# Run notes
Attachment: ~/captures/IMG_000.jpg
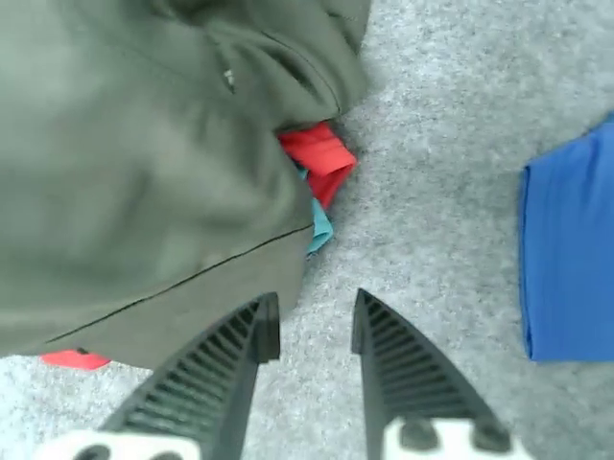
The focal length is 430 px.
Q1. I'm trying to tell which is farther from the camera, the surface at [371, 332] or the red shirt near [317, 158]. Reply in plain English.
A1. I'd go with the red shirt near [317, 158].

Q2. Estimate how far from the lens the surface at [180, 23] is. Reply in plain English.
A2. About 6.3 inches from the camera.

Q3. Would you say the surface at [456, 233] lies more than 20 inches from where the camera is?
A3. no

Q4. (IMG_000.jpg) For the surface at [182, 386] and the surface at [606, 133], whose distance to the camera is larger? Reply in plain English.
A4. The surface at [606, 133] is farther.

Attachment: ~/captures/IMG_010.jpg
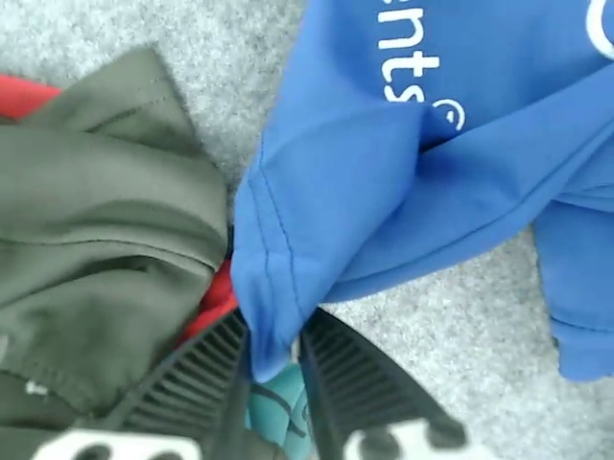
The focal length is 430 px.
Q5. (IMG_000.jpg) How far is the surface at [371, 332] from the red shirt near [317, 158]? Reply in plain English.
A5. roughly 4.4 inches

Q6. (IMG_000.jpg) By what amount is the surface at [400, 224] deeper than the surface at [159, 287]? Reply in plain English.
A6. Around 3.6 inches, I think.

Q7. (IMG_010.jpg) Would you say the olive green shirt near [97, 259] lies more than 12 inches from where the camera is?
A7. no

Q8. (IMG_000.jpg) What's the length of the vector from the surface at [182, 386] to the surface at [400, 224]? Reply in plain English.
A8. Estimated: 6.8 inches.

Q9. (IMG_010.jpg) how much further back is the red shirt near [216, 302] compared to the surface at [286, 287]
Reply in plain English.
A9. Around 1.1 inches deeper.

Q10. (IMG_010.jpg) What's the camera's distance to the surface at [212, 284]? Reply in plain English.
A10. The depth is 5.8 inches.

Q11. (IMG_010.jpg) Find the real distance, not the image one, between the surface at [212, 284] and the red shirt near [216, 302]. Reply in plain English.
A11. Approximately 0.3 inches.

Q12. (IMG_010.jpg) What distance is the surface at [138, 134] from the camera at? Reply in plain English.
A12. The surface at [138, 134] sits about 6.1 inches away.

